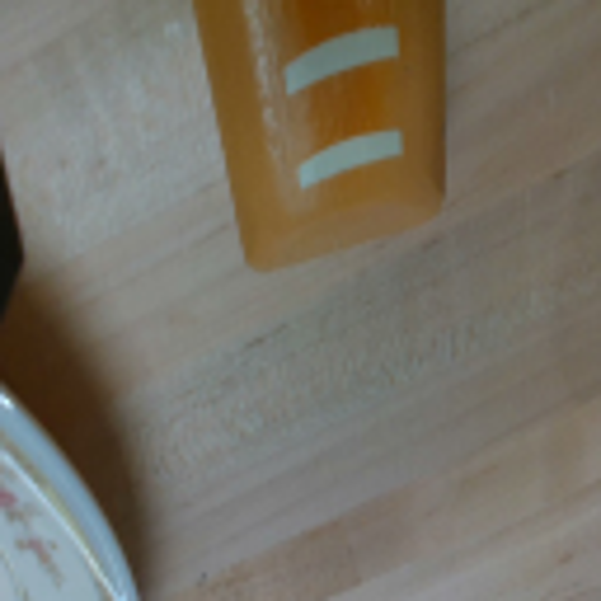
Can you tell if the point at 147,415 is closer to the camera than the point at 185,204?
A) Yes
B) No
=> B
Work out which of the point at 514,82 and the point at 44,387 is closer to the camera.
A) the point at 44,387
B) the point at 514,82
=> B
How far off is the point at 91,180 from whoever took this picture?
A) 138 millimeters
B) 75 millimeters
C) 41 millimeters
D) 22 millimeters
=> A
how far is the point at 185,204 from the point at 570,105 in real life
A) 97 millimeters
B) 51 millimeters
C) 352 millimeters
D) 185 millimeters
=> A
